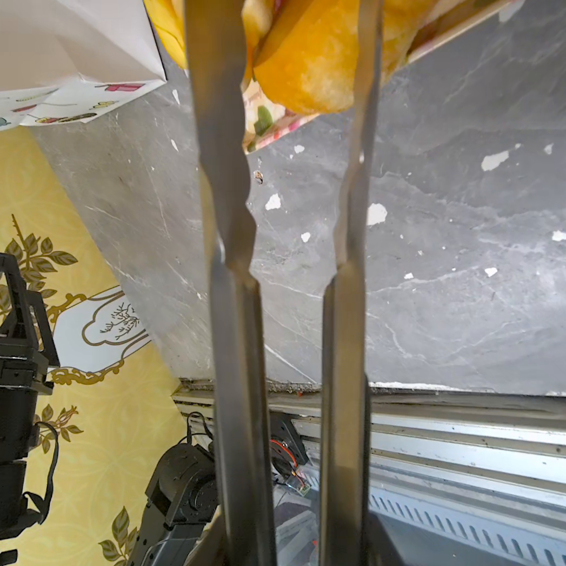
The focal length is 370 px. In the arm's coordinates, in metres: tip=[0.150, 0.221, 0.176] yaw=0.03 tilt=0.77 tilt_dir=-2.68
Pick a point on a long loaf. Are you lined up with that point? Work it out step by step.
Long loaf: at (311, 62)
Going straight down, the gripper lands at: (512, 248)
Offset right in the picture ≈ -0.089 m
Offset up in the picture ≈ 0.073 m
Picture right, in the arm's axes = (cos(yaw), sin(yaw)) = (cos(0.03), sin(0.03)) = (1.000, 0.030)
Picture up, in the arm's axes = (-sin(yaw), cos(yaw)) = (-0.030, 1.000)
Move = offset right · picture right + offset up · picture up = -0.089 · (1.000, 0.030) + 0.073 · (-0.030, 1.000) = (-0.091, 0.070) m
Target = tip + move = (0.150, 0.221) + (-0.091, 0.070) = (0.059, 0.291) m
Length of the move = √((-0.091)² + 0.070²) = 0.115 m
Lined up (within 0.02 m)? 0.115 ≥ 0.02, so no
